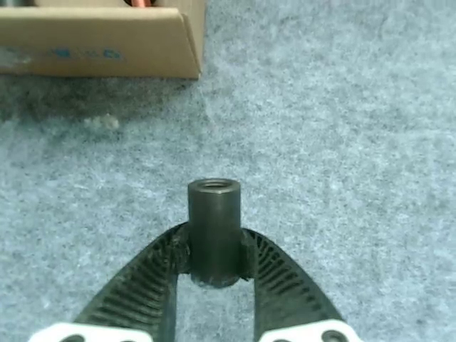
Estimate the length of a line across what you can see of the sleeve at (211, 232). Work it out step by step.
Physical span ~ 1.8 cm
Edge pixels: (189, 233), (241, 232)
Span in pixels = sqrt((241 - 189)**2 + (233 - 232)**2) = 52 px
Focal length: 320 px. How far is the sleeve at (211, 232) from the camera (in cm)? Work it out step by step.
Depth = focal length * physical span / span in pixels = 320 * 1.8 / 52 = 11.1 cm
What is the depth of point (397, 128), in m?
0.166
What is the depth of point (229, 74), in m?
0.172
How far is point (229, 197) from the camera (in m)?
0.108
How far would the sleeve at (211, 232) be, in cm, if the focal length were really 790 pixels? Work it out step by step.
Depth = focal length * physical span / span in pixels = 790 * 1.8 / 52 = 27.3 cm
